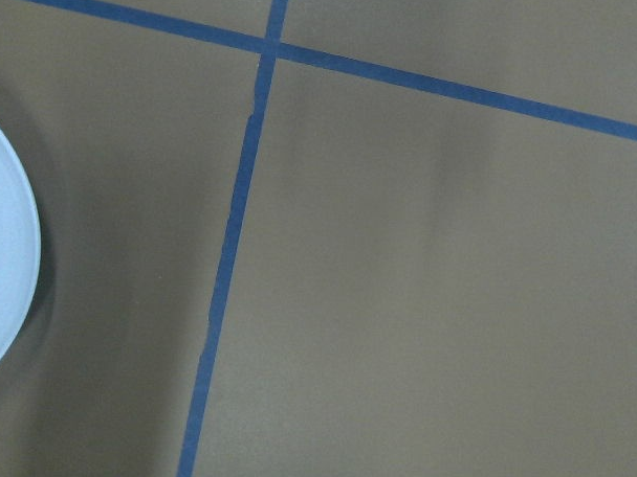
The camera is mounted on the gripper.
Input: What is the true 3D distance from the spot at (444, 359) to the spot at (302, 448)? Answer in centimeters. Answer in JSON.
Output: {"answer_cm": 11.5}
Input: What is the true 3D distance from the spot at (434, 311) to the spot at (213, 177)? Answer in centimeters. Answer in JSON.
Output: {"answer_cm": 17.5}
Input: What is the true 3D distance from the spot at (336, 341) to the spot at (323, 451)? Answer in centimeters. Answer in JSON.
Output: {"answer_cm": 7.7}
